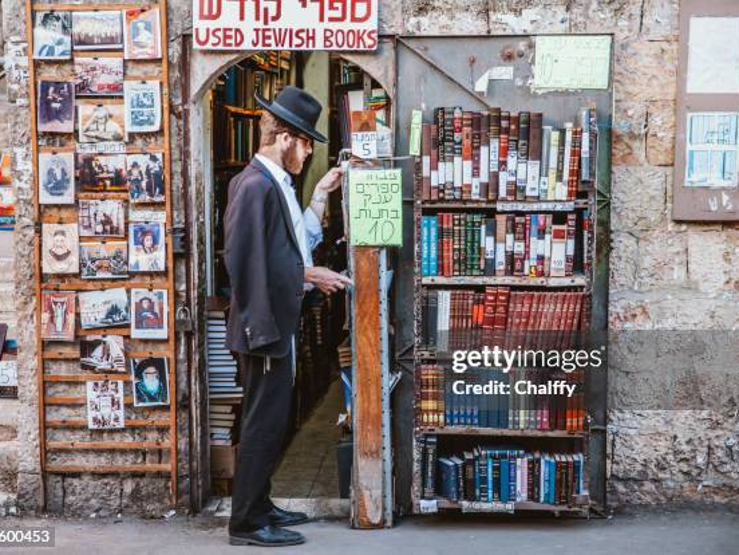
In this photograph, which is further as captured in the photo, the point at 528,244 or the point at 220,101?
the point at 220,101

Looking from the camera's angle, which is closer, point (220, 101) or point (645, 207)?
point (645, 207)

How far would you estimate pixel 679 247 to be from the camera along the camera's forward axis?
498 cm

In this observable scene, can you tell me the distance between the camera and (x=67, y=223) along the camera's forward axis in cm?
504

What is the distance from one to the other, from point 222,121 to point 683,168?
2.87 metres

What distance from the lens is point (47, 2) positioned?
492 cm

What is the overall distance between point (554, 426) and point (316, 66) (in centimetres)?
473

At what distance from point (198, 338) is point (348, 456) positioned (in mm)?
1008

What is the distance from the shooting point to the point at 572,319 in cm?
475

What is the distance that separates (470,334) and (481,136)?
3.22 feet

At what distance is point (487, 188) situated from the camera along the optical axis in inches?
185

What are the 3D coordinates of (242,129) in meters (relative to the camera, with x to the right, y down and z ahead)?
(-0.90, -1.05, 6.82)

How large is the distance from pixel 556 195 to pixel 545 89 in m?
0.56

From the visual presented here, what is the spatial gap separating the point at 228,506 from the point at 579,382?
79.0 inches

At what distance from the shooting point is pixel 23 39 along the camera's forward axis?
497cm

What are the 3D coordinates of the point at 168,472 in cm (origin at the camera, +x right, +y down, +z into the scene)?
(-107, 104, 513)

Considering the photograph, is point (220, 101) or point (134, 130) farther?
point (220, 101)

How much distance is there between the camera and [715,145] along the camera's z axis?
192 inches

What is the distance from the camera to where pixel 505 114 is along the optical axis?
184 inches

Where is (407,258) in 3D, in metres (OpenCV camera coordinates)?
(0.19, -0.10, 4.92)

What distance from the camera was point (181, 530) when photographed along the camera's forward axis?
16.2 feet
